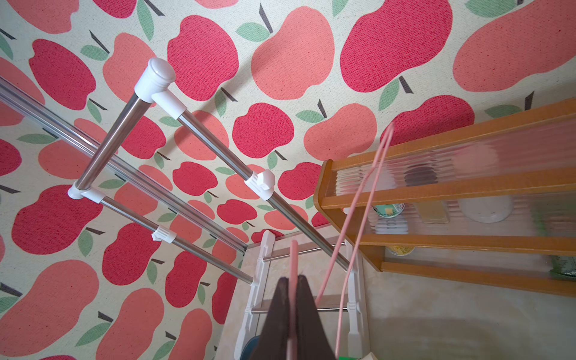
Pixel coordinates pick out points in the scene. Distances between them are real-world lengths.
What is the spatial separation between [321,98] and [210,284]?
766mm

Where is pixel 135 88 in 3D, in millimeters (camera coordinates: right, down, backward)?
(-193, -100, -252)

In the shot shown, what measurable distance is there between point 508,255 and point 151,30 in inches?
33.00

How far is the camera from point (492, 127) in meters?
0.259

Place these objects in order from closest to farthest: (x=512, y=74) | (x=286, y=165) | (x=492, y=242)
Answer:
(x=492, y=242) < (x=512, y=74) < (x=286, y=165)

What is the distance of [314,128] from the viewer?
0.512m

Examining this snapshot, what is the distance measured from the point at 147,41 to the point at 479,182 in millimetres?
637

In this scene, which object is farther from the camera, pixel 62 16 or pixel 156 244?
pixel 156 244

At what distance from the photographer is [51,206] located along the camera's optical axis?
54.0 centimetres

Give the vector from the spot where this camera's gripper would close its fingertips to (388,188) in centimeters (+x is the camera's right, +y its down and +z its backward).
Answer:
(15.0, -2.9, -21.1)

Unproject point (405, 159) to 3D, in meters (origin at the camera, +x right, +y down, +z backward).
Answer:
(0.184, -0.021, -0.319)

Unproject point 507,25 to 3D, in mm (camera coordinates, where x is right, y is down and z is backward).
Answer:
(358, -226, -328)

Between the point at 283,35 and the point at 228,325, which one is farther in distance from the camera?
the point at 228,325

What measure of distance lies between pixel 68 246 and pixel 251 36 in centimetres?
69.6

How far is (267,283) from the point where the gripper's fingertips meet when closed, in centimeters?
71.5

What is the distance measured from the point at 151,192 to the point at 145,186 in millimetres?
27

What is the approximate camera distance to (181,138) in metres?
0.604

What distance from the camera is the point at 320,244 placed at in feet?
1.451

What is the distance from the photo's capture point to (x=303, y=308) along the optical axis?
74 millimetres

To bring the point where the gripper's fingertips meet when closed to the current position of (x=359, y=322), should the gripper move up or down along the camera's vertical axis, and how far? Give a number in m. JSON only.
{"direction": "down", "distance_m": 0.257}

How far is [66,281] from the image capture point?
52.1 cm

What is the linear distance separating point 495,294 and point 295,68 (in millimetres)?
561

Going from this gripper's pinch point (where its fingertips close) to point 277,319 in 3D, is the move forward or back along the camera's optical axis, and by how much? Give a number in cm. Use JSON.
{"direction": "back", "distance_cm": 2.5}

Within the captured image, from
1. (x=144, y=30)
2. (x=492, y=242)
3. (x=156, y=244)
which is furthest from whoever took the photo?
(x=156, y=244)

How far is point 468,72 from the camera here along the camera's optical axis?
0.379m

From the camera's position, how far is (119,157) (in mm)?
688

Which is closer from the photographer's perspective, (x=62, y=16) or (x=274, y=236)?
(x=62, y=16)
